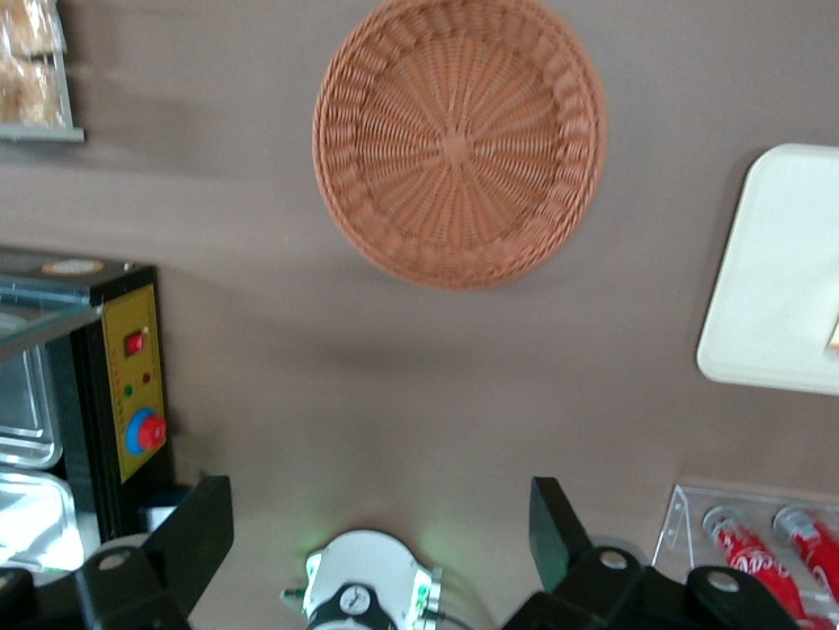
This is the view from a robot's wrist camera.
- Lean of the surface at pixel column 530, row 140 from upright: 88°
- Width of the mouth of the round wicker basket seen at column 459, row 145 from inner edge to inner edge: 0.278m
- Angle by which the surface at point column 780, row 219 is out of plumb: 89°
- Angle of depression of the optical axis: 71°
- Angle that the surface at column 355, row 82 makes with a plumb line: 33°
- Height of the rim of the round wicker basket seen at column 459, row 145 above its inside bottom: 0.048m
